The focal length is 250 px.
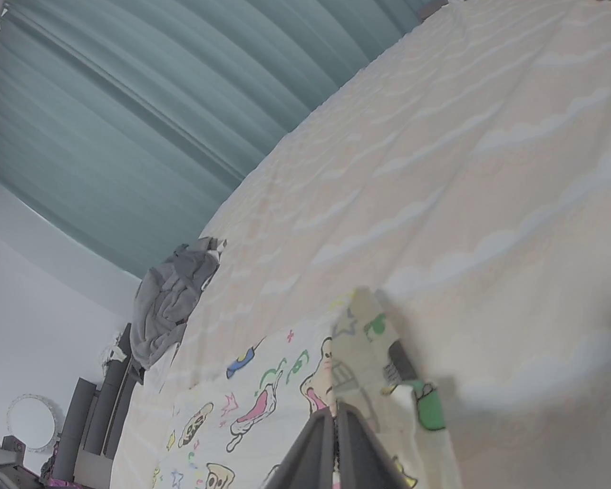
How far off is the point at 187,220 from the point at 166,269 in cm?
127.1

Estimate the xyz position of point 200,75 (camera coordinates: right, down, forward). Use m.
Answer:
(-0.565, -0.910, 1.156)

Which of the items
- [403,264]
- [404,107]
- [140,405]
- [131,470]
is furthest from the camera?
[140,405]

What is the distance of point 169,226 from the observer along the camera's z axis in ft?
5.953

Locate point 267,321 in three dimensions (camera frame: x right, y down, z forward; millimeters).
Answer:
(-40, 80, 249)

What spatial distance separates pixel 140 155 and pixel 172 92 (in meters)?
0.474

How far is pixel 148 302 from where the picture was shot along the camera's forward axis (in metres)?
0.559

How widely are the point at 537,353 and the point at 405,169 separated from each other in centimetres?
19.2

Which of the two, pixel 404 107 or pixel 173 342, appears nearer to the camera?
pixel 404 107

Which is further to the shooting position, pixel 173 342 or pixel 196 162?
pixel 196 162

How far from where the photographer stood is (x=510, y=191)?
12.0cm

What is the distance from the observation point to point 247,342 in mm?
260

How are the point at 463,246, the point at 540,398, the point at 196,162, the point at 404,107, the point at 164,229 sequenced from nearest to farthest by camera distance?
the point at 540,398
the point at 463,246
the point at 404,107
the point at 196,162
the point at 164,229

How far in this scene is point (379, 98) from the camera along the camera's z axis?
42.2cm

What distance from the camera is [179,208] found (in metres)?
1.701

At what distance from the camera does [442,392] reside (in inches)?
3.57

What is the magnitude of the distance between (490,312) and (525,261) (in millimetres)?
32

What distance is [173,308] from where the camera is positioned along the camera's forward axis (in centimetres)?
57.6

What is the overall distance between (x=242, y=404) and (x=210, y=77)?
4.942 ft

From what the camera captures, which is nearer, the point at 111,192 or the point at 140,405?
the point at 140,405

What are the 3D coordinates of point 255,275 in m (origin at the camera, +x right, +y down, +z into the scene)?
(-0.074, 0.044, 0.354)

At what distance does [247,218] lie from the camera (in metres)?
0.636

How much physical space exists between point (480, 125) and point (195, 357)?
0.494 m
